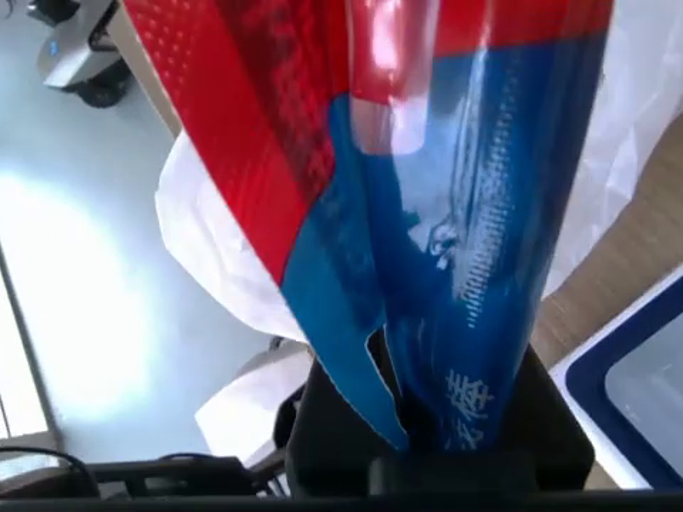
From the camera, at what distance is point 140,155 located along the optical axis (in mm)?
1688

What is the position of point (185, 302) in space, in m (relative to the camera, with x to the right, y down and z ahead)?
(-0.481, 0.143, 1.482)

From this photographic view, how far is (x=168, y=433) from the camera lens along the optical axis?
1.435 m

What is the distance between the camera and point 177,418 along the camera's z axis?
4.681ft

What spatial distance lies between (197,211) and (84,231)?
174.0 cm

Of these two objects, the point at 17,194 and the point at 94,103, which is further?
the point at 17,194

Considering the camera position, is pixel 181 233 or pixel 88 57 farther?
pixel 88 57

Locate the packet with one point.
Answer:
[450,214]

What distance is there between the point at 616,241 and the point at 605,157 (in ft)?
0.202

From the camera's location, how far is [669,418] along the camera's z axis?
18.1 centimetres

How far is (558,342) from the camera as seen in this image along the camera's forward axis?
0.257m

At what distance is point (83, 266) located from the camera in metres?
1.743

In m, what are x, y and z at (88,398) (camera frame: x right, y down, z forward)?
(-0.852, 0.485, 1.620)

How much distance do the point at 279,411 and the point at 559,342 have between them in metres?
0.760

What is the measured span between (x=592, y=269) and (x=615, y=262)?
1.2 centimetres

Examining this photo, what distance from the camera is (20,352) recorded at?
184.9cm

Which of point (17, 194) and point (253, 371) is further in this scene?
point (17, 194)

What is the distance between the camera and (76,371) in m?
1.671
